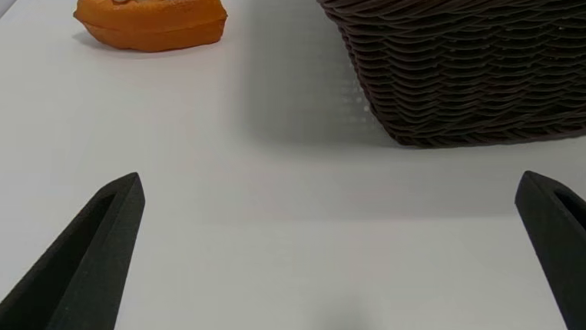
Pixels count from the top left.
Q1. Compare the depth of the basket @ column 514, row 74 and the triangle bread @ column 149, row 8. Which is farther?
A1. The triangle bread.

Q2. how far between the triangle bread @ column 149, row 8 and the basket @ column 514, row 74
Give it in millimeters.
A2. Just about 250 mm.

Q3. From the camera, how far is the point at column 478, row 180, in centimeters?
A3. It's 25.9 cm away.

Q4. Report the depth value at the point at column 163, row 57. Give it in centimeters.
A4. I'd estimate 38.4 cm.

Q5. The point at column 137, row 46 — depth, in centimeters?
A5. Roughly 38.4 cm from the viewpoint.

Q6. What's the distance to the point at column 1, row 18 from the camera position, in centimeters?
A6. About 45.7 cm.

